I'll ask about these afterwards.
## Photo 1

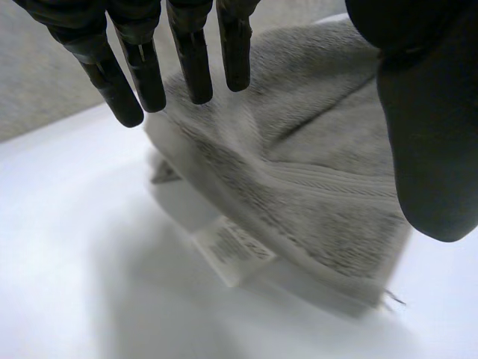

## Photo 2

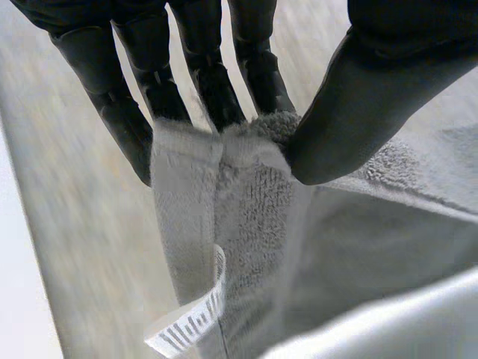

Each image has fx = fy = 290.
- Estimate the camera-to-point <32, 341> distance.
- around 44.7 cm
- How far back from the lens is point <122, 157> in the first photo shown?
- around 42.1 cm
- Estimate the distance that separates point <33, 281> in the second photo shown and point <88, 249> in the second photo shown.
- around 9.8 cm
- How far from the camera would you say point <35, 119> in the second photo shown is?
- around 54.8 cm
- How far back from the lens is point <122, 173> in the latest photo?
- around 55.7 cm
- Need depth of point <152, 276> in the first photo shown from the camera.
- around 27.4 cm
